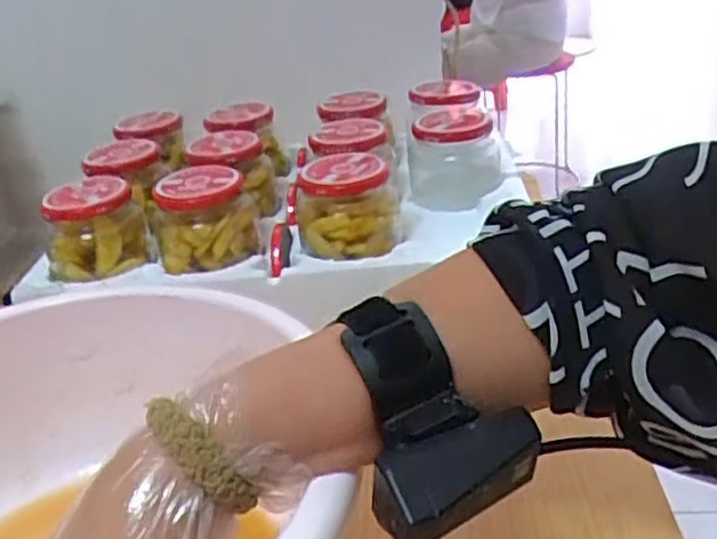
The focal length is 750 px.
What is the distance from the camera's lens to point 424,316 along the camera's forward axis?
0.309 metres

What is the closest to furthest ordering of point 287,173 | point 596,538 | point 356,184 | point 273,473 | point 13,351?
1. point 273,473
2. point 596,538
3. point 13,351
4. point 356,184
5. point 287,173

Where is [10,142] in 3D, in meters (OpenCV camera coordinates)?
(-0.343, -0.126, 0.743)

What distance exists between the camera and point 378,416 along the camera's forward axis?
301mm

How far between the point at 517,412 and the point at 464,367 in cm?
2.9

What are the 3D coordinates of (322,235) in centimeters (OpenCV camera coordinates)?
(-2.8, -2.6, 58.2)

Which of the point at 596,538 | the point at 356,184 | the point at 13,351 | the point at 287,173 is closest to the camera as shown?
the point at 596,538

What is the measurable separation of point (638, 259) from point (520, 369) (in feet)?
0.219

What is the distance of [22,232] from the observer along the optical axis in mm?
826

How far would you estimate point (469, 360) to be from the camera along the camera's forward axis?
1.018 feet

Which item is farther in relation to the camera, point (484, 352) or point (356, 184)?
point (356, 184)

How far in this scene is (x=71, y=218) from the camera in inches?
22.84

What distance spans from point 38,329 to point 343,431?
0.823 feet

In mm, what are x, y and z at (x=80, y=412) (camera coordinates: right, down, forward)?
(-184, 95, 499)

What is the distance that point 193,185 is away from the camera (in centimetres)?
59.4

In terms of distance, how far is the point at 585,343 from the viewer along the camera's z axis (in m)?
0.312

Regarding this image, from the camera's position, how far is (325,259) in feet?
1.918

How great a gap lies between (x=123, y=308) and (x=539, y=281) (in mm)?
271

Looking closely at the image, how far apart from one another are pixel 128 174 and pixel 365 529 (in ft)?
1.286

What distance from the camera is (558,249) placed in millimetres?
308

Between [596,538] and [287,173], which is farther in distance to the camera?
[287,173]

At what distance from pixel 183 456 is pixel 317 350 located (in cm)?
6.8

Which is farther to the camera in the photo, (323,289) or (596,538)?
(323,289)
